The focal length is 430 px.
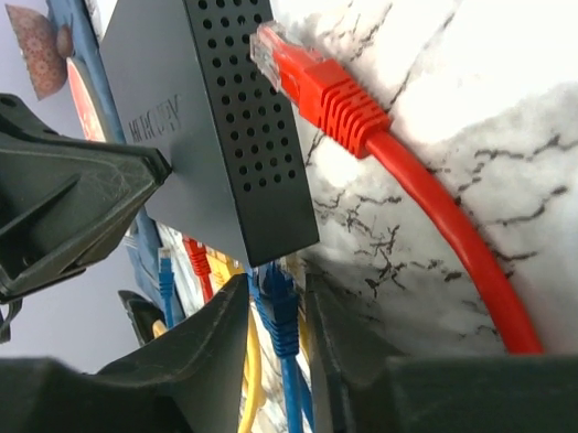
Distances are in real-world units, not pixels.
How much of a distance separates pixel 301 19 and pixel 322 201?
1.97 inches

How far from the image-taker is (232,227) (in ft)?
0.429

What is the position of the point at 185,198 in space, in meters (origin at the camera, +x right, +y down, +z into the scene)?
(-0.040, -0.007, 0.170)

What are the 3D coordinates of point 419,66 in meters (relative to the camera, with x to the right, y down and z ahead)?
(0.025, -0.029, 0.083)

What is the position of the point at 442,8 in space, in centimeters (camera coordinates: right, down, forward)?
(2.7, -3.6, 7.5)

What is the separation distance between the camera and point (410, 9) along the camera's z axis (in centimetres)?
8.1

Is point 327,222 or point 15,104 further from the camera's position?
point 15,104

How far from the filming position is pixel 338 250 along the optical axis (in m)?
0.131

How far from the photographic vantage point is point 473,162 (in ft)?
0.259

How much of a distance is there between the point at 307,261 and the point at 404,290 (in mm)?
49

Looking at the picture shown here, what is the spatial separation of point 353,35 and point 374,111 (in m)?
0.019

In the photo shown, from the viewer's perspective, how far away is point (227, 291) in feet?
0.409

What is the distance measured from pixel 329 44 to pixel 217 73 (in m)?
0.031

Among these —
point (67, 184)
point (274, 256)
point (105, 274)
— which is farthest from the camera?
point (105, 274)

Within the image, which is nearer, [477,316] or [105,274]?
[477,316]

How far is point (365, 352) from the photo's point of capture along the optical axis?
0.262 feet

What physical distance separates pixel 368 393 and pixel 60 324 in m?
0.758

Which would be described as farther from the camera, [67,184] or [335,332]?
[67,184]

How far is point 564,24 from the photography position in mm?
59

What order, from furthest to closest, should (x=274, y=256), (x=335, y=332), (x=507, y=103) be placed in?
(x=274, y=256) > (x=335, y=332) > (x=507, y=103)

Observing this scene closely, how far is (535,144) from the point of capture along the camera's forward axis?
0.068 m

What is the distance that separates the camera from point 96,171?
6.97 inches

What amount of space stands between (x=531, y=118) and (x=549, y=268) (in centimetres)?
2.5
